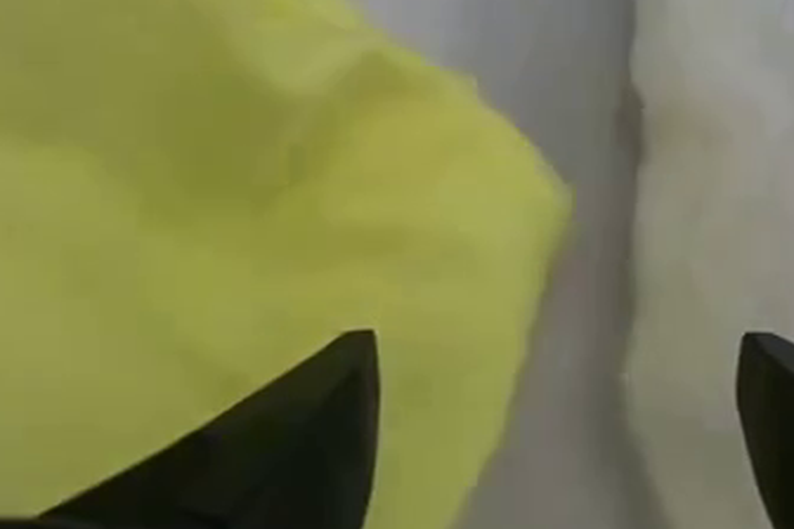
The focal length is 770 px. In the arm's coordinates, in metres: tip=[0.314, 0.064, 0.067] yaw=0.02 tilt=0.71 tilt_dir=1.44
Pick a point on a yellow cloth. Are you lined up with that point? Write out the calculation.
Yellow cloth: pixel (102, 173)
Going straight down, the gripper lands at: (505, 404)
Offset right in the image ≈ -0.077 m
Offset up in the image ≈ 0.039 m
Image right, in the arm's axes = (cos(yaw), sin(yaw)) = (cos(0.02), sin(0.02)) = (1.000, 0.020)
Image up, in the arm's axes = (-sin(yaw), cos(yaw)) = (-0.020, 1.000)
Move = offset right × image right + offset up × image up = -0.077 × (1.000, 0.020) + 0.039 × (-0.020, 1.000) = (-0.078, 0.037) m
Target = tip + move = (0.314, 0.064) + (-0.078, 0.037) = (0.236, 0.101) m
Length of the move = √((-0.078)² + 0.037²) = 0.086 m
Lined up (within 0.02 m)? 0.086 ≥ 0.02, so no
